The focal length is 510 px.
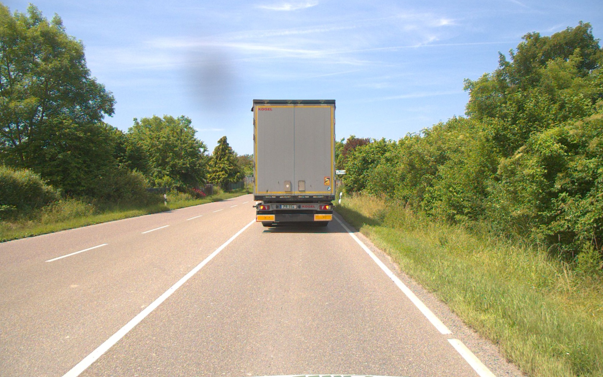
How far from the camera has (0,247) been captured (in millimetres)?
13879

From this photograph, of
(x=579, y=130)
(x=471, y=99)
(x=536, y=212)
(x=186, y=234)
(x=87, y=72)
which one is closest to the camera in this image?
(x=579, y=130)

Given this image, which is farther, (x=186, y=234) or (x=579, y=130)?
(x=186, y=234)

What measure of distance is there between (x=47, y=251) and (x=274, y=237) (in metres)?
5.81

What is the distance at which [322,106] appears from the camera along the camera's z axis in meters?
15.5

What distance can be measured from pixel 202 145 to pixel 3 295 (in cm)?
4254

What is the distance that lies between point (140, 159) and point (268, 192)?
22.9 m

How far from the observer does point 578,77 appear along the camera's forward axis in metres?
42.9

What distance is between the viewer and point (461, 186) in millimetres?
17740

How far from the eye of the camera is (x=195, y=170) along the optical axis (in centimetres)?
4816

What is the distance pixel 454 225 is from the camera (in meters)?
17.0

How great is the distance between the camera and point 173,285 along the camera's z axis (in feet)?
25.5

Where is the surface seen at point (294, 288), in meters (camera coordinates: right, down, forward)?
(-0.10, 1.40, 7.57)

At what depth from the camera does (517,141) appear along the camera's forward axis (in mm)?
14182

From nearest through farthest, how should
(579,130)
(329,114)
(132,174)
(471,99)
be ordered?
(579,130)
(329,114)
(132,174)
(471,99)

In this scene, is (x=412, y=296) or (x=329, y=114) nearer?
(x=412, y=296)

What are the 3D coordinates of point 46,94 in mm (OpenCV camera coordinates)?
(-13623, -4795, 27464)

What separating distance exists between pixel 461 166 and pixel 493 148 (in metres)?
1.83

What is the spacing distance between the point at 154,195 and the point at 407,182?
67.3ft

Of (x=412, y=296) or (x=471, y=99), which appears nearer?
(x=412, y=296)

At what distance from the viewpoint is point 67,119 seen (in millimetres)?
27292

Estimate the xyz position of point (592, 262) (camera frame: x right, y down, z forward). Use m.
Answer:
(5.73, 1.39, 10.06)

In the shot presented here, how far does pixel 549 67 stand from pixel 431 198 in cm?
2296
